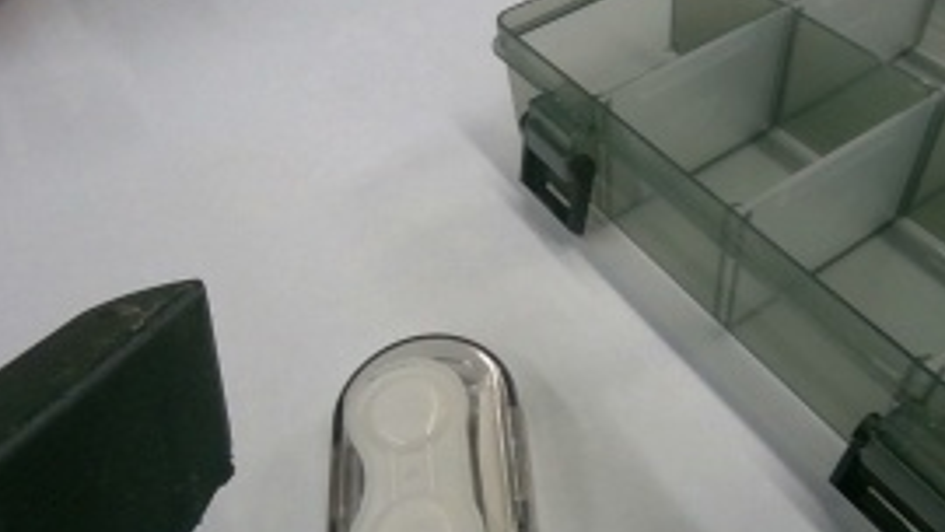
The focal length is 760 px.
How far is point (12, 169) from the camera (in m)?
0.254
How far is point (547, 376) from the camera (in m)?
0.187
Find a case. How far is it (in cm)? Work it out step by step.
Pixel: (428, 481)
Opposite edges: (330, 484), (530, 484)
Size in the image = 530 − 330 = 200 px
Actual size ≈ 4.1 cm
Depth = focal length × actual size ÷ size in the image = 760 × 4.1 ÷ 200 = 15.6 cm
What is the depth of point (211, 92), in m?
0.269
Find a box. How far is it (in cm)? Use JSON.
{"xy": [925, 176], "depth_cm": 19.1}
